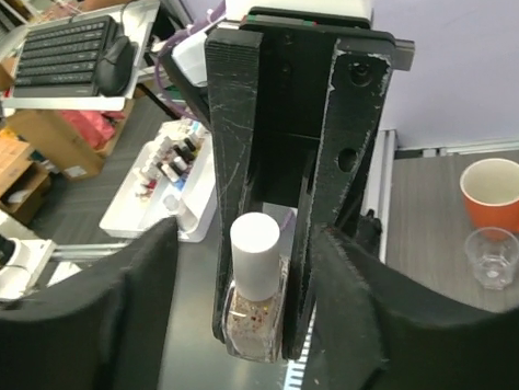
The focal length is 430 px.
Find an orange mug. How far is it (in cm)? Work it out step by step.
Pixel: (495, 184)
Opposite edges: (508, 160), (508, 230)
Size in the image = 230 − 160 = 70 px
Real size ≈ 9.5 cm
Distance = focal length × real size / size in the image = 430 × 9.5 / 70 = 58.4 cm
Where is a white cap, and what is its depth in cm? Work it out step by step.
Pixel: (254, 233)
Opposite edges: (232, 256), (278, 256)
Size in the image = 278 − 232 = 46 px
Real size ≈ 1.5 cm
Distance = focal length × real size / size in the image = 430 × 1.5 / 46 = 14.0 cm
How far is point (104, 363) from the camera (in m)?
0.071
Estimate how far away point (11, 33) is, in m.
3.811
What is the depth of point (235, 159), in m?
0.172
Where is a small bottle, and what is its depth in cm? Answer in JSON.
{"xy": [254, 306], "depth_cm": 15.3}
